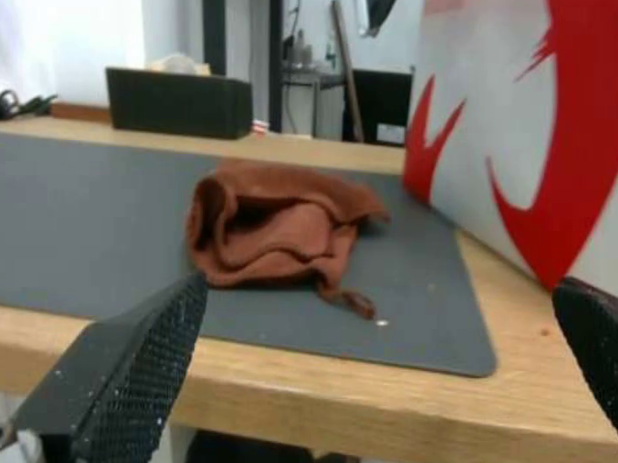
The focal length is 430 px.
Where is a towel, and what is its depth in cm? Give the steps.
Position in the image: (271, 232)
Endpoints: (189, 213), (354, 246)
Size in the image = sqrt((354 - 189)**2 + (246 - 213)**2) = 168 px
Real size ~ 12.1 cm
Distance from the camera = focal length * real size / size in the image = 430 * 12.1 / 168 = 31.0 cm
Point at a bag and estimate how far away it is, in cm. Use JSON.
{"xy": [587, 127], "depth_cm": 29.0}
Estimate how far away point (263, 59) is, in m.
1.393
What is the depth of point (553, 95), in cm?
31.3
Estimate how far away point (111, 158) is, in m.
0.559
